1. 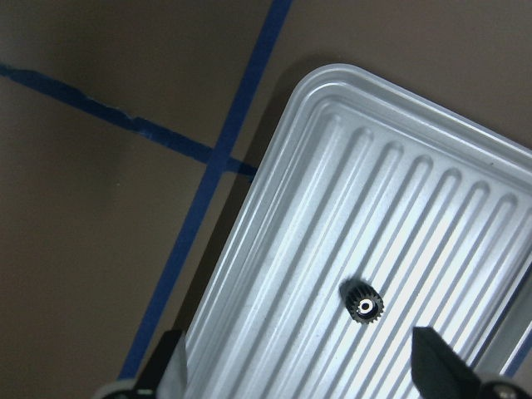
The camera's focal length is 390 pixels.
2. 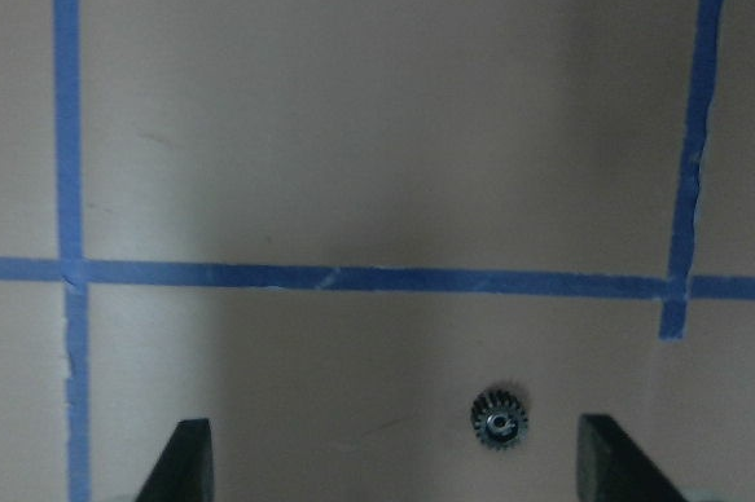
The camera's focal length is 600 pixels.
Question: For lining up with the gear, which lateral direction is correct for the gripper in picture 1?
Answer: right

